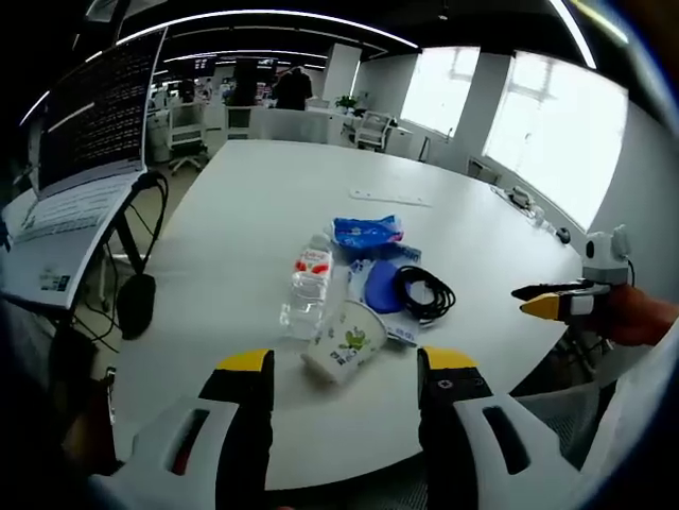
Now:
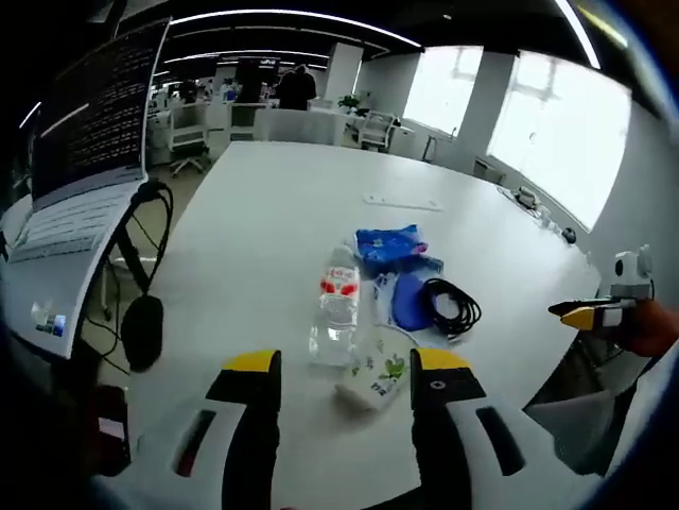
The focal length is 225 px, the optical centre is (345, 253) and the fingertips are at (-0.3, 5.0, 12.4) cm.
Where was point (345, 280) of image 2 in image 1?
[317, 260]
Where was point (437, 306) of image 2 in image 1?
[411, 292]
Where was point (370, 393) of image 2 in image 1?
[333, 364]
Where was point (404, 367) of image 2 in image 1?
[366, 341]
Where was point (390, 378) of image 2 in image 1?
[350, 349]
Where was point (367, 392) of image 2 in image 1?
[330, 364]
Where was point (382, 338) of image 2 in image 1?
[345, 312]
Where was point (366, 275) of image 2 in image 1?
[343, 261]
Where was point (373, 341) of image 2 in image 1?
[339, 315]
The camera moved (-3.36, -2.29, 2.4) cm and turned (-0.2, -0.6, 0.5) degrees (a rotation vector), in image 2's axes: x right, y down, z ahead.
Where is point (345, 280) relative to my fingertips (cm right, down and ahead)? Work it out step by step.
In image 1: (317, 260)
Lens distortion: small
Corrected for the turn = (317, 260) rotated by (0.2, 0.6, -0.5) degrees = (319, 259)
Shift in x = 319 - 345 = -26 px
Pixels from centre = 319 - 345 = -26 px
Depth = (focal length * move right - pixels from centre * move ahead) / shift = (225 * (-3.36) - (-26) * 2.4) / (-26) = (-756 - (-62.4)) / (-26) = -693.6 / (-26) = 26.7 cm
Right of the camera = (x - centre x) * depth / focal length = (345 - 345) * 26.7 / 225 = 0.0 cm
Down from the camera = (y - centre y) * depth / focal length = (280 - 253) * 26.7 / 225 = 3.2 cm
Offset = (right, down, depth) - fingertips = (0.0, 3.2, 26.7) - (-0.3, 5.0, 12.4) = (0.3, -1.8, 14.3) cm
Would the fingertips close on that exact spot? no
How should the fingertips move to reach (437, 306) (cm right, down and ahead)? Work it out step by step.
In image 1: (411, 292)
Lens distortion: too large to triangulate
Estimated depth ~ 33.3 cm
Right of the camera ~ 14.8 cm
Down from the camera ~ 8.5 cm
Offset = (right, down, depth) - fingertips = (14.8, 8.5, 33.3) - (-0.3, 5.0, 12.4) = (15.1, 3.5, 20.9) cm
Would the fingertips close on that exact spot? no
